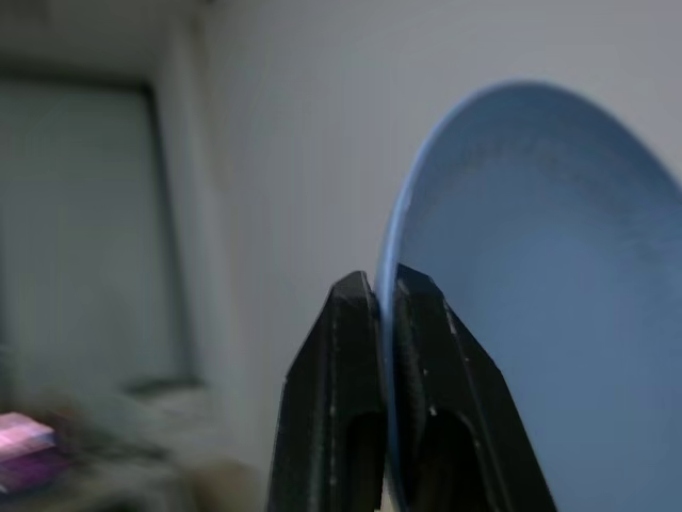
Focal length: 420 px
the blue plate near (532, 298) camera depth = 14 cm
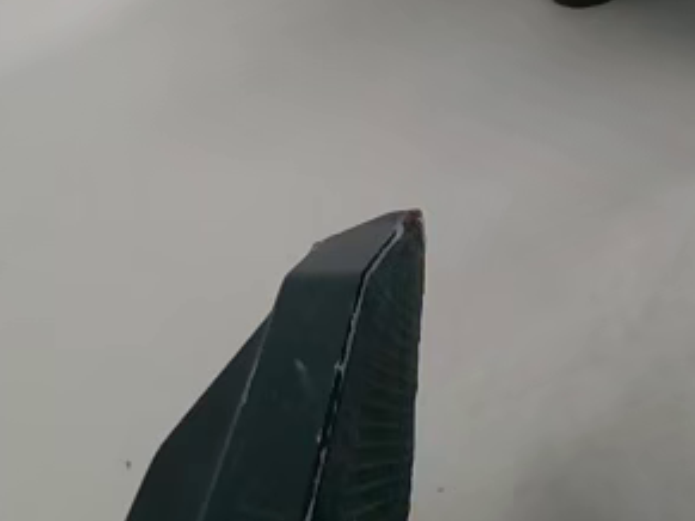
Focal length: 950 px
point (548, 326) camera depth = 16 cm
